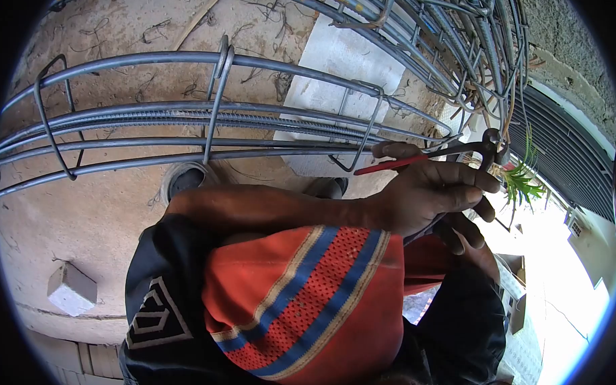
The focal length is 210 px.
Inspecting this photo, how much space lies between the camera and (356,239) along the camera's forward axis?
0.097m

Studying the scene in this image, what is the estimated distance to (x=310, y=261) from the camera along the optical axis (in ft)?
0.303

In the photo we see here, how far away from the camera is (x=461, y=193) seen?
0.134 metres

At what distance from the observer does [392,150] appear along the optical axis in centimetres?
21.7

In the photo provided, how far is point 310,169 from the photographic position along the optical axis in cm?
37.7

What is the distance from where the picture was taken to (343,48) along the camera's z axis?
0.838 ft

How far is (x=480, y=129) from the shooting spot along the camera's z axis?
0.903 metres

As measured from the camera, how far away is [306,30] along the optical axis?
278mm

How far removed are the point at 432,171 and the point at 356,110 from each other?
234 mm

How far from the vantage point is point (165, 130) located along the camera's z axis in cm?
26.6

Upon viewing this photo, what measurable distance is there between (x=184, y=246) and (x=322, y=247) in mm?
119

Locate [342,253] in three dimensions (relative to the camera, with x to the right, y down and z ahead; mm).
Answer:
(16, 29, 94)

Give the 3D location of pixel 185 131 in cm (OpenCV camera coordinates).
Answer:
(-20.0, -9.8, 28.5)

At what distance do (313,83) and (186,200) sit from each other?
0.236 meters

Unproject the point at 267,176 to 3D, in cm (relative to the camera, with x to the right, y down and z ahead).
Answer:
(-8.5, -3.5, 43.6)
